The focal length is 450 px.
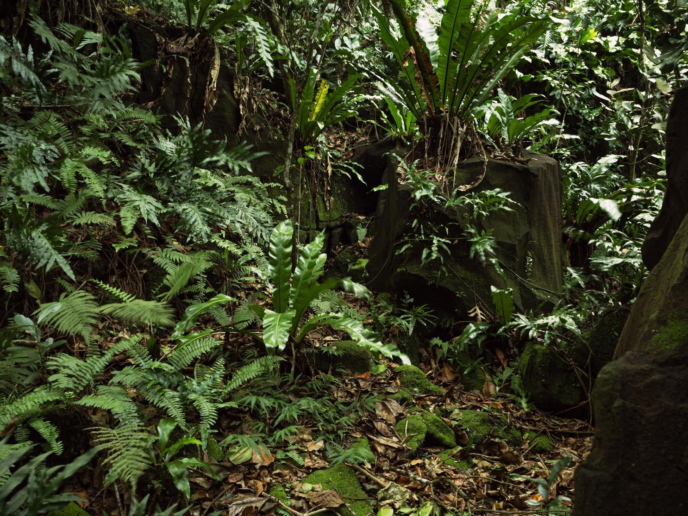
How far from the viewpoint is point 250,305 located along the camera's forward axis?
115 inches

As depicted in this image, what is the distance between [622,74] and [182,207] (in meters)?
7.04

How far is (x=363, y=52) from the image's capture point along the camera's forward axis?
5.30 m

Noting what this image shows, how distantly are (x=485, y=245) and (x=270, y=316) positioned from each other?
192 cm

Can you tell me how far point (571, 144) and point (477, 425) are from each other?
495 cm

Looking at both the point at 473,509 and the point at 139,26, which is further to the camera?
the point at 139,26

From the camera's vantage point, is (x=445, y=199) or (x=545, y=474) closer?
(x=545, y=474)

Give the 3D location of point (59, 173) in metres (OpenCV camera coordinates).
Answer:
(-1.97, -0.58, 3.09)

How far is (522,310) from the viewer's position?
3861mm

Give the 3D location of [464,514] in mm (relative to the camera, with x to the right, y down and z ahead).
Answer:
(577, 1231, 2151)

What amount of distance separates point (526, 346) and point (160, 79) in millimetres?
4008

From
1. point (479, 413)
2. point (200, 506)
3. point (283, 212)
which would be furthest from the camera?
point (283, 212)

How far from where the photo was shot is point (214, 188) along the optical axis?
12.1ft

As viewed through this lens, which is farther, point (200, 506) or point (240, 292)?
point (240, 292)

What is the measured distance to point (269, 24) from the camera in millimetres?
4602

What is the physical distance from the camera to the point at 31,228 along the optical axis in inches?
99.1

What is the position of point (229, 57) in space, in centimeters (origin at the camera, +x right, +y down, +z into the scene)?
(-119, -210, 468)

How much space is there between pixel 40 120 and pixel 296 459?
115 inches

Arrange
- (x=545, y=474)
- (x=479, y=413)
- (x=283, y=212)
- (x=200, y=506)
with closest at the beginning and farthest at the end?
(x=200, y=506) < (x=545, y=474) < (x=479, y=413) < (x=283, y=212)

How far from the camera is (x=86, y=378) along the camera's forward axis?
87.0 inches

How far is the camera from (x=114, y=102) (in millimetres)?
3240

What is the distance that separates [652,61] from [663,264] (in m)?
1.92

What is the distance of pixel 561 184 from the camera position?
15.6ft
